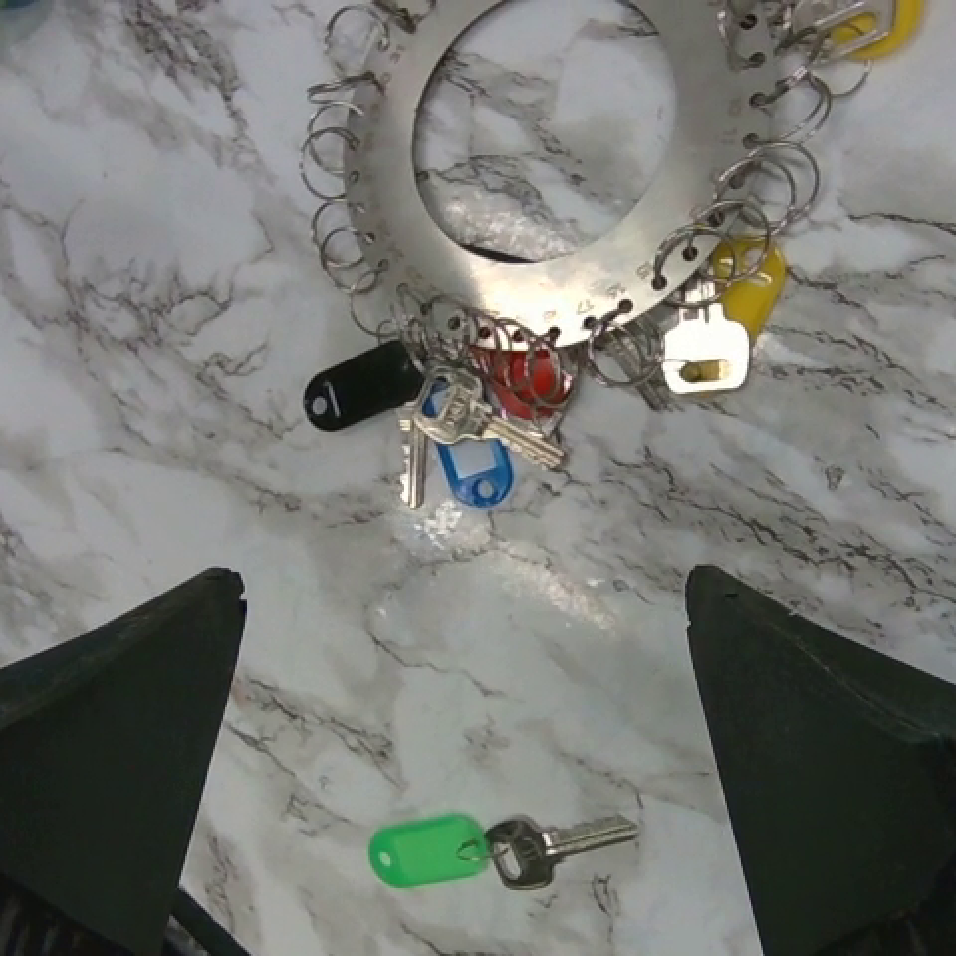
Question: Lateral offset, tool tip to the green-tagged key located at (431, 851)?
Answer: Left by 1.5 centimetres.

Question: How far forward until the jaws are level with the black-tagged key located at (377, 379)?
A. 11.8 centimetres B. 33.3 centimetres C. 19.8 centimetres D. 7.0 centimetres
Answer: A

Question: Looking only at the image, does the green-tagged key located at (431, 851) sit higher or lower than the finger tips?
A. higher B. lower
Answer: B

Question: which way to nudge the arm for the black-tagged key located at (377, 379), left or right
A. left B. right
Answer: A

